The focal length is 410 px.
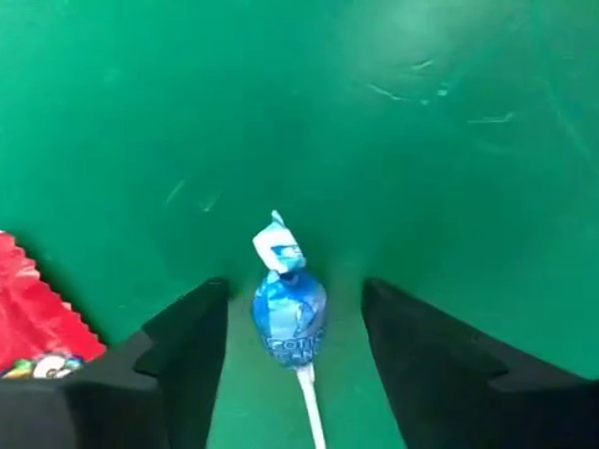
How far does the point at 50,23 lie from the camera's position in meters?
0.091

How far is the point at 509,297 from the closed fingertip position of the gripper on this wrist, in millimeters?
57

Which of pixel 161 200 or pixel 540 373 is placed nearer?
pixel 540 373

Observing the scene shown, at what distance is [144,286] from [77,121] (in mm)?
48

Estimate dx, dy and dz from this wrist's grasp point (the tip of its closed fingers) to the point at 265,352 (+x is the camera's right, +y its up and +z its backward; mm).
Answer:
(-11, -18, -10)

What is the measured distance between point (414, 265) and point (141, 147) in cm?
7.8

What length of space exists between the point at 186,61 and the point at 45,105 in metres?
0.039

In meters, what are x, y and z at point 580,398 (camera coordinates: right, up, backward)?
(0.030, -0.019, -0.046)

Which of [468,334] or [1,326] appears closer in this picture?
[468,334]

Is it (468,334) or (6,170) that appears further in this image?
(6,170)

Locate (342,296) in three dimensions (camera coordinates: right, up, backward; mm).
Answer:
(12, -20, -114)

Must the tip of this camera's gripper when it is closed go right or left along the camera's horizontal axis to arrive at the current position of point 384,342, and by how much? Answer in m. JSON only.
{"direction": "right", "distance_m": 0.019}

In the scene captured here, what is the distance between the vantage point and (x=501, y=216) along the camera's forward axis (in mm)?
106

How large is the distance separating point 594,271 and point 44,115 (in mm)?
148

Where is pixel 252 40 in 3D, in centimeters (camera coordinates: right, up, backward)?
(-1.1, 4.2, -9.3)

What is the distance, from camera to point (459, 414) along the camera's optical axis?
67 mm

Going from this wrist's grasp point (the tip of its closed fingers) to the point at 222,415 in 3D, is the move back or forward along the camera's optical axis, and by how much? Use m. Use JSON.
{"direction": "forward", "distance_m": 0.019}

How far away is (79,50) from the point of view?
0.304 ft

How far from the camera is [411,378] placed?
0.083 meters

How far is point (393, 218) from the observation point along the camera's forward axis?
0.350 ft

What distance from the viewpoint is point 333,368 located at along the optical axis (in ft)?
0.405

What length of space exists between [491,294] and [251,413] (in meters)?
0.081

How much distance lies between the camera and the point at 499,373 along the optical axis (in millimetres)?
62

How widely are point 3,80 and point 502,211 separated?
13.0cm

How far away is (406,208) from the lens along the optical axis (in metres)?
0.106
